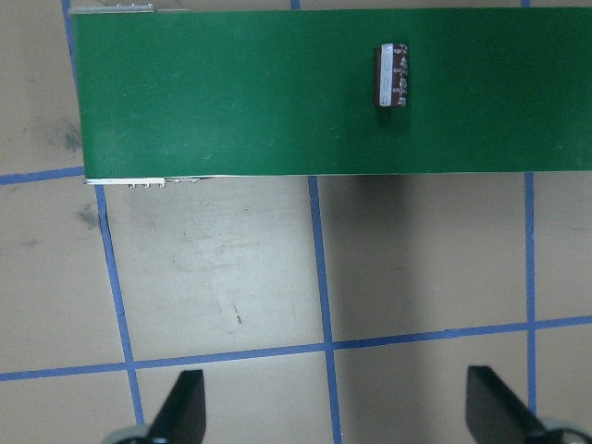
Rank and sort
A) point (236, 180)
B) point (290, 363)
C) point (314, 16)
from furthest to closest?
point (290, 363) → point (236, 180) → point (314, 16)

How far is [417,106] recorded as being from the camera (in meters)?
0.401

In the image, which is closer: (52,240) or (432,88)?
(432,88)

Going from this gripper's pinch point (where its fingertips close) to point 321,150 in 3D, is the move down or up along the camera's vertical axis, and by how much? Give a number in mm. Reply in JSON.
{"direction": "up", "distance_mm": 126}

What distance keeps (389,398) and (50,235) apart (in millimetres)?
446

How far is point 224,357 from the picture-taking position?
1.690ft

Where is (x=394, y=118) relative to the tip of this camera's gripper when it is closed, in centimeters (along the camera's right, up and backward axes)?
(7.7, 15.5, -24.2)

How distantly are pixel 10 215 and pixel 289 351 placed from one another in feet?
1.178

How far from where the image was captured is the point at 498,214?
48.9 cm

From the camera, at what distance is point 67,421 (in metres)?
0.528

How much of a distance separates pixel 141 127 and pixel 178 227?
130 mm

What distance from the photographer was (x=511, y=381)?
52.0 cm

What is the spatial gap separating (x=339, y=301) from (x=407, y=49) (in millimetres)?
281

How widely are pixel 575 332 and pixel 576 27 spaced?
342 mm

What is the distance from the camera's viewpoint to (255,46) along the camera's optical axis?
39.4 cm

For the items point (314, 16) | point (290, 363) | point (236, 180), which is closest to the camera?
point (314, 16)

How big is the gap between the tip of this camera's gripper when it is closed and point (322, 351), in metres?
0.367

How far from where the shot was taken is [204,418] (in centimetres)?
14.8

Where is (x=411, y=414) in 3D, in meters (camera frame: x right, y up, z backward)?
(0.137, -0.239, -0.527)

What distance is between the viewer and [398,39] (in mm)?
394

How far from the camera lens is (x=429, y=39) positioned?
0.395 m

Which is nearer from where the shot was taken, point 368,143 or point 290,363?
point 368,143

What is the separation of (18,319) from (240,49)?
40.9cm

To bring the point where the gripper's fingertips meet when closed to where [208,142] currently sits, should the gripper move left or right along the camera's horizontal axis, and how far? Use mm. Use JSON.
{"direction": "left", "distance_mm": 98}

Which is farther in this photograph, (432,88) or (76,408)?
(76,408)

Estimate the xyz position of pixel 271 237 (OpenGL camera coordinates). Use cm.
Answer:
(-3.3, -1.8, -49.3)

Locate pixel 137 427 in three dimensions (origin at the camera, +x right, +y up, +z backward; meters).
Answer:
(-0.201, -0.256, -0.528)
